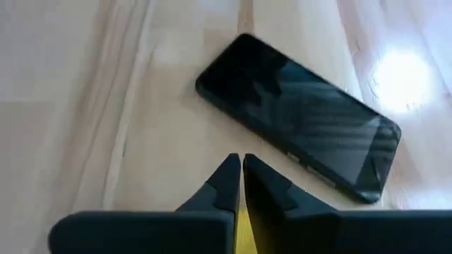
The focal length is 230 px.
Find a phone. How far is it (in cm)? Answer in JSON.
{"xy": [316, 123], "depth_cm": 17.1}
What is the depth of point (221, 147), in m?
0.159
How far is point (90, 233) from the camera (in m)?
0.035
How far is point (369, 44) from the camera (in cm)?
22.3
